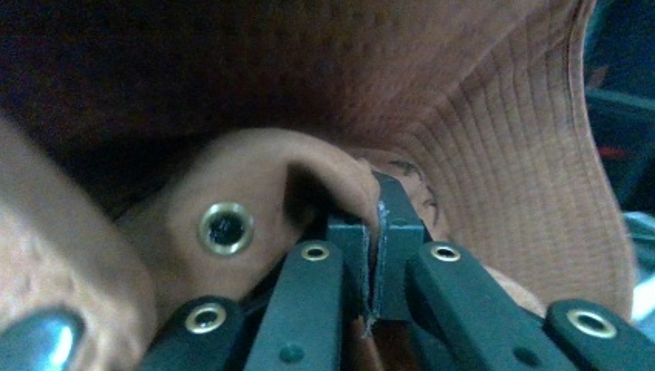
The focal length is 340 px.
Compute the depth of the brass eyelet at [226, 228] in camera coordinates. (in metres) Approximately 0.081 metres.
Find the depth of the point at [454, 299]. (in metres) About 0.061 metres from the camera.
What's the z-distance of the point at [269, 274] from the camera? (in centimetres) Roughly 8.3 centimetres from the viewpoint.
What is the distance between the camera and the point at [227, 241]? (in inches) That's 3.2 inches.
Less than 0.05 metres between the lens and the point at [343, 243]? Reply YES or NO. NO
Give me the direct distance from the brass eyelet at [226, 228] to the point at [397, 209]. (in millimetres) Just about 45 millimetres.
